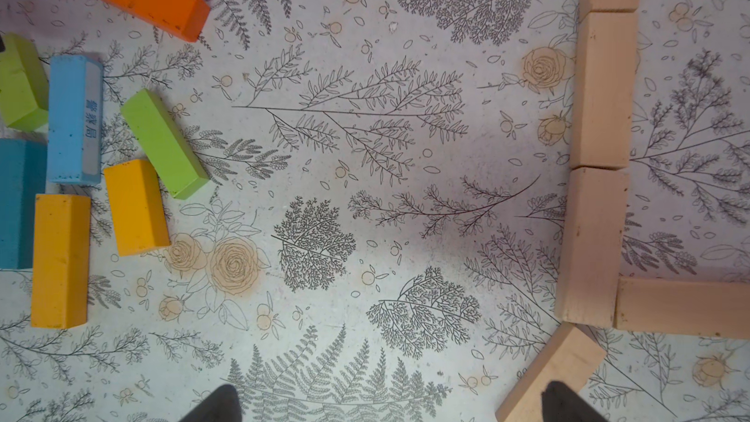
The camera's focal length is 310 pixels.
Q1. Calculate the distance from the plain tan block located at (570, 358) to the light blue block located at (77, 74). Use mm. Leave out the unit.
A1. 389

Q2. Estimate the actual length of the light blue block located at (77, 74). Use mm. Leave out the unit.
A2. 89

